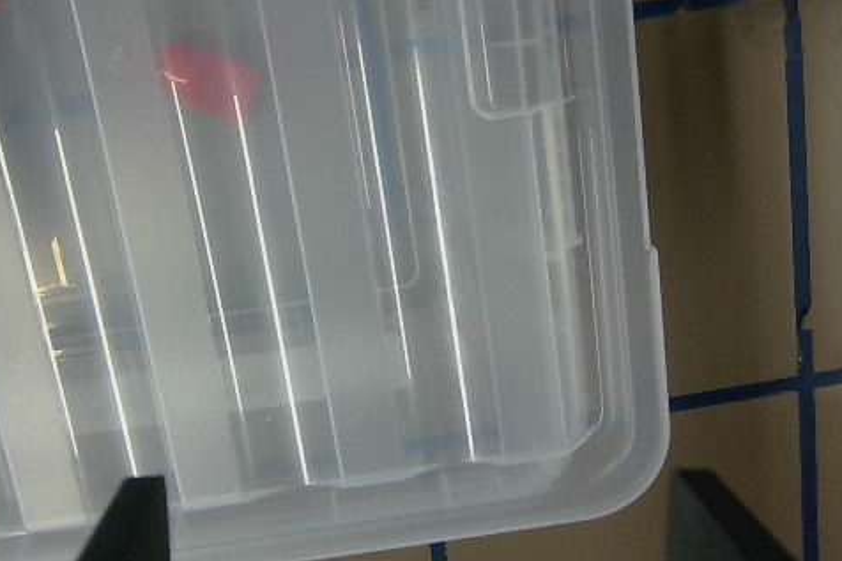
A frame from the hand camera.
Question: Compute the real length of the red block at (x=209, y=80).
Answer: 45 millimeters

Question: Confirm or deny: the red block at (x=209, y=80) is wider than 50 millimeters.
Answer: no

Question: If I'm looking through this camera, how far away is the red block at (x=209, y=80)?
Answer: 381 millimeters

